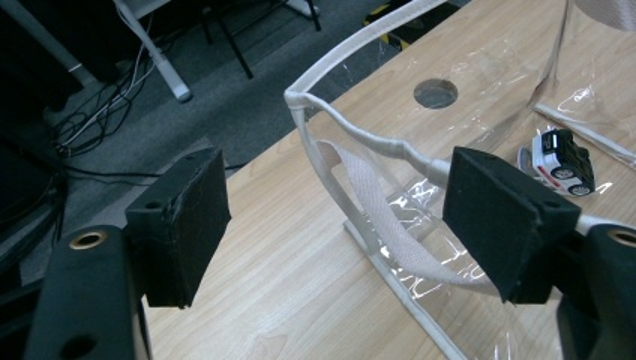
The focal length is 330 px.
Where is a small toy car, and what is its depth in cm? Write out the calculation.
Pixel: (564, 161)
Edges: (532, 142), (592, 178)
Span in the image = sqrt((592 - 532)^2 + (178 - 142)^2) = 70 px
Real span: about 5.7 cm
Depth = focal length * real span / span in the image = 330 * 5.7 / 70 = 26.9 cm
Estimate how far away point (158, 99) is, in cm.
153.9
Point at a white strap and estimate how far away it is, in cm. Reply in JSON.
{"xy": [390, 225], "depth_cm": 18.1}
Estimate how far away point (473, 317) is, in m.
0.26
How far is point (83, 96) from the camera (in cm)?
167.3
